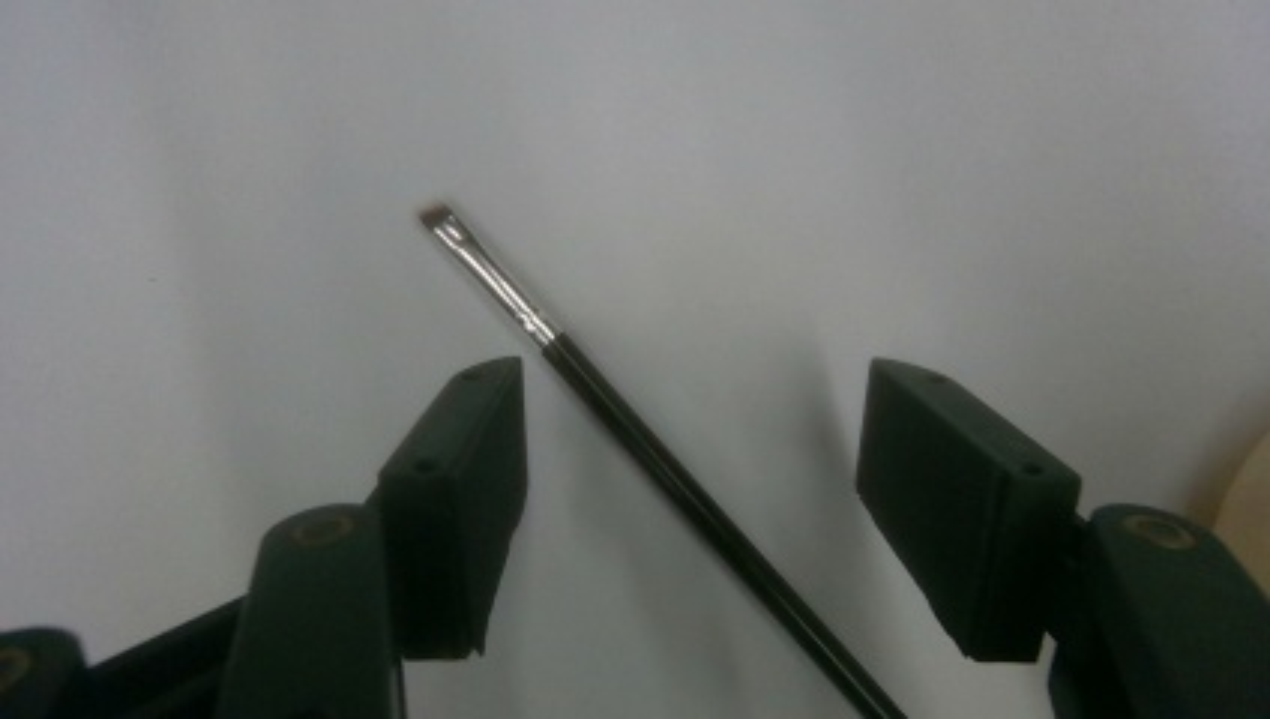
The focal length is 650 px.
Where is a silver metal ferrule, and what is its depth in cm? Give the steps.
Pixel: (438, 217)
Edges: (429, 210), (552, 337)
Size in the image = sqrt((552 - 429)**2 + (337 - 210)**2) = 177 px
Real size ~ 3.5 cm
Distance = focal length * real size / size in the image = 650 * 3.5 / 177 = 12.9 cm
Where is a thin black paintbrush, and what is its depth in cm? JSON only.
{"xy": [561, 352], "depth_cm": 12.3}
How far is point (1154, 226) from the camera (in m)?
0.12
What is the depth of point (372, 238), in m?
0.13
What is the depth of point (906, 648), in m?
0.12
